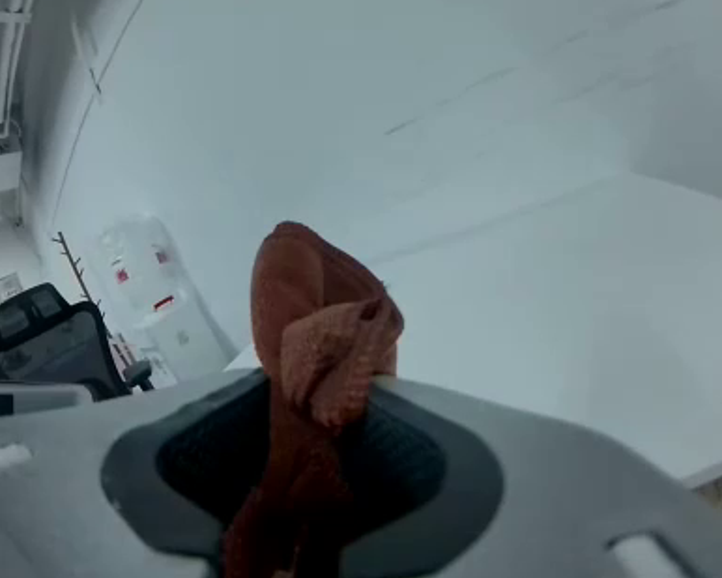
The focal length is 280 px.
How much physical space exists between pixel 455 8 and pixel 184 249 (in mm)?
1405

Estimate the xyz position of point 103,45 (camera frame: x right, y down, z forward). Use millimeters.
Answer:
(-1353, -1296, 757)

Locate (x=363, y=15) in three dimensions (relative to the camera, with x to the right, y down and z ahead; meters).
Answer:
(0.048, -0.708, 0.543)

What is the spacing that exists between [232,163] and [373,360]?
1.018 m

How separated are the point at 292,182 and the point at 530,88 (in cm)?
70.8

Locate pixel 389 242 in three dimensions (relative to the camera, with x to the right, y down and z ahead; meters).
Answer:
(0.086, -0.133, 0.821)

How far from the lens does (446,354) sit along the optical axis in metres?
0.391

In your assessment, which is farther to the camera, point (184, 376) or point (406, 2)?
point (184, 376)

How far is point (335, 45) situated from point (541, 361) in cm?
83.5

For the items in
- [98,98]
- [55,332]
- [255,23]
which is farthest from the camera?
[98,98]

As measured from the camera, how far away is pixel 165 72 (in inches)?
30.08

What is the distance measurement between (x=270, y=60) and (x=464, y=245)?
2.582 ft

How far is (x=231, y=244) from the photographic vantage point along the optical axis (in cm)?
104.6

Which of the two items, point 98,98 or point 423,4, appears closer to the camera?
point 423,4

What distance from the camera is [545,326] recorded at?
1.123ft

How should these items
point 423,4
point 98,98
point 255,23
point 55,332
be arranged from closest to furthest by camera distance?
point 423,4 < point 255,23 < point 55,332 < point 98,98

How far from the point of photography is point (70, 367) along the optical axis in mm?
788

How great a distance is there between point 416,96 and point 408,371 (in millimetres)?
635

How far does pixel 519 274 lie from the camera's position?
0.466m

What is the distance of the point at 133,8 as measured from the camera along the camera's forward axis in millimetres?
628

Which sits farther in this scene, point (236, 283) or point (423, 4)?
point (236, 283)

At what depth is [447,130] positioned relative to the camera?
639 millimetres

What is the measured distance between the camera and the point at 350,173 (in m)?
0.765
